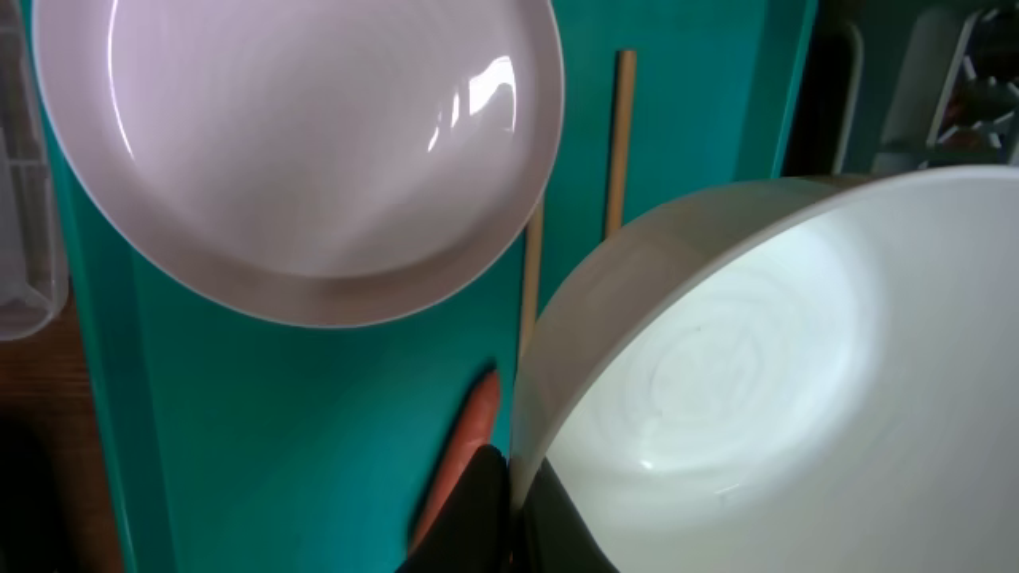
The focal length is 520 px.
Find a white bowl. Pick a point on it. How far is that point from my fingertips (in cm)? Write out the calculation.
Where the fingertips would meet: pixel (505, 471), depth ≈ 9.5 cm
White bowl: pixel (309, 140), depth ≈ 21.2 cm
Ahead = object depth - fingertip depth = 21.2 - 9.5 = 11.7 cm
Right of the fingertips ≈ -8.2 cm
Down from the fingertips ≈ -9.4 cm
Total distance = √(ahead² + right² + down²) = √(11.7² + (-8.2)² + (-9.4)²) = 17.1 cm
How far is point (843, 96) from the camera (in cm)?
22.3
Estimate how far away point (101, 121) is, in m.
0.189
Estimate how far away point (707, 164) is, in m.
0.249
